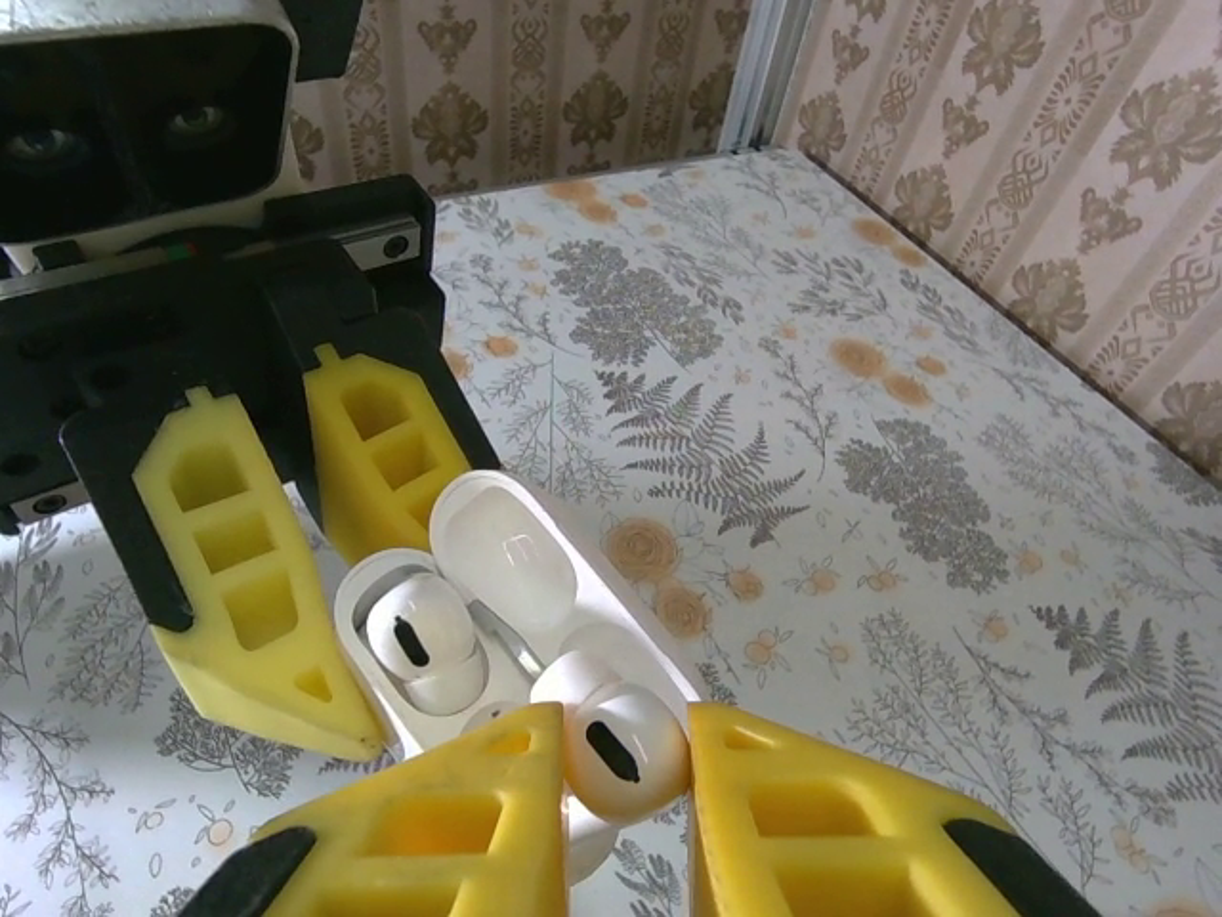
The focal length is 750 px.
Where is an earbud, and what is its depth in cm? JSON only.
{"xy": [417, 629], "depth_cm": 10.9}
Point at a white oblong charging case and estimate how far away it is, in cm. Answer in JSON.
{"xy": [510, 549], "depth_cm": 11.8}
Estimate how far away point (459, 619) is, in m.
0.112
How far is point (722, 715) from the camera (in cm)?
8.6
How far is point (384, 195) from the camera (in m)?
0.159
